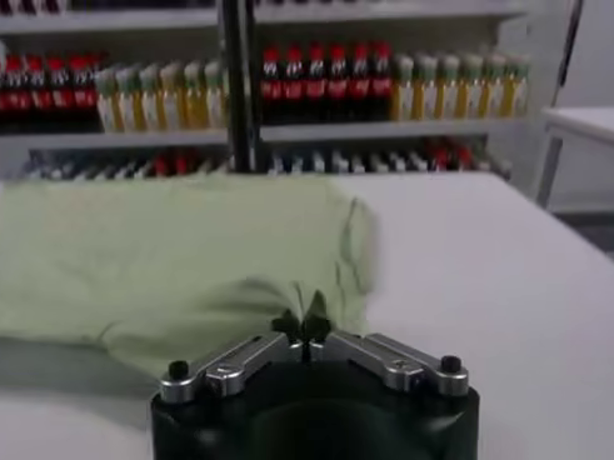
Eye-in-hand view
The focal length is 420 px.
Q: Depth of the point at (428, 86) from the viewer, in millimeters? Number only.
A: 1341
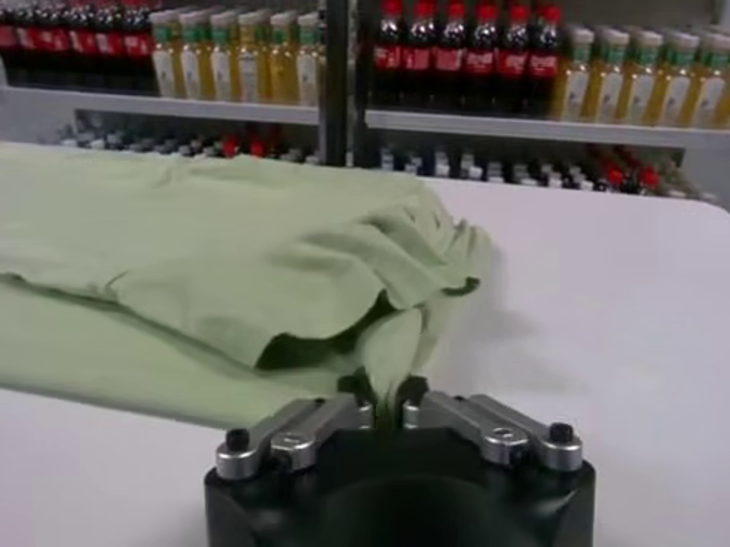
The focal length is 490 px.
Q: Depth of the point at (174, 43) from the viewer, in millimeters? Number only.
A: 1214
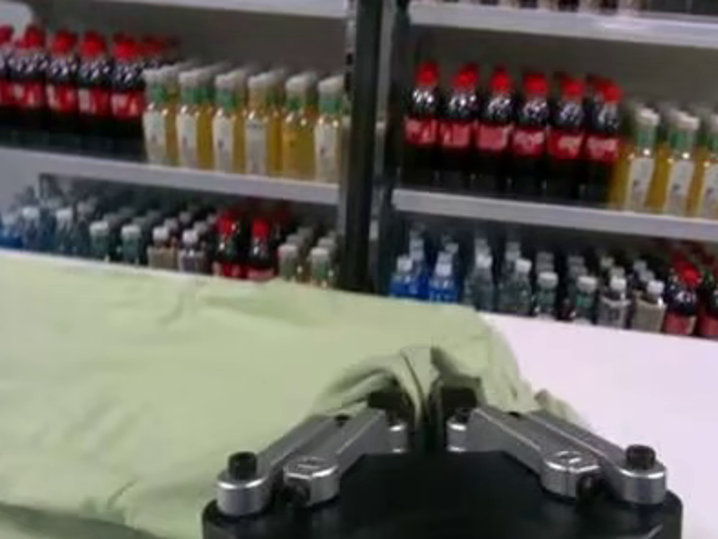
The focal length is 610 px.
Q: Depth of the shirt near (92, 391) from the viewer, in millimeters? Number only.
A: 386
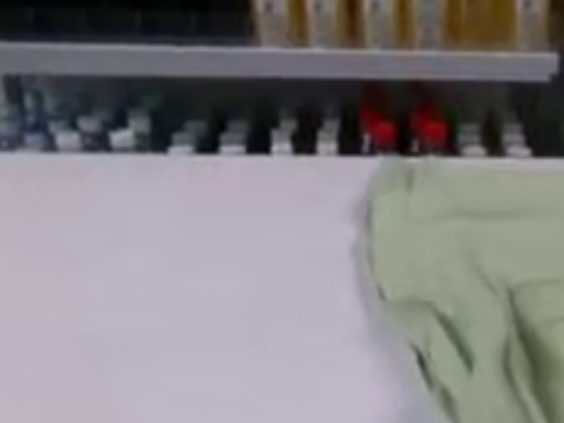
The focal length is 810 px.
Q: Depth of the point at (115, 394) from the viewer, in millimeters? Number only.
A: 302
